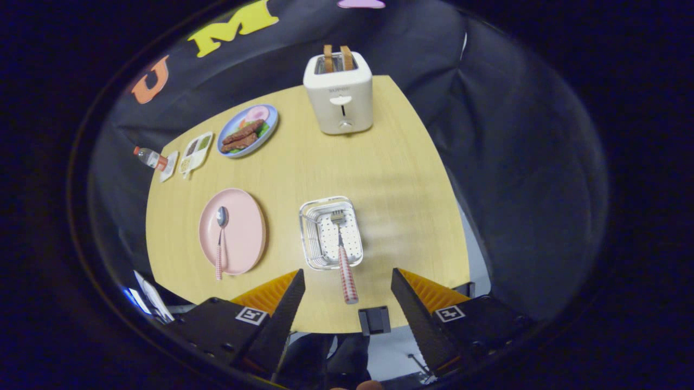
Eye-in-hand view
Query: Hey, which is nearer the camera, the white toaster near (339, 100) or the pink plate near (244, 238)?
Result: the white toaster
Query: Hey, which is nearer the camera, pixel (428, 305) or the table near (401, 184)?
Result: pixel (428, 305)
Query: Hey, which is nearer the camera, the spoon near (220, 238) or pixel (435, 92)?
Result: the spoon near (220, 238)
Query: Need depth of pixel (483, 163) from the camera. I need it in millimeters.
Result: 607 millimeters
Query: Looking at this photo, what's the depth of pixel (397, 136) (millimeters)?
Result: 374 millimeters
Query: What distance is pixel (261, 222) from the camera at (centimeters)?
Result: 29.9 centimeters
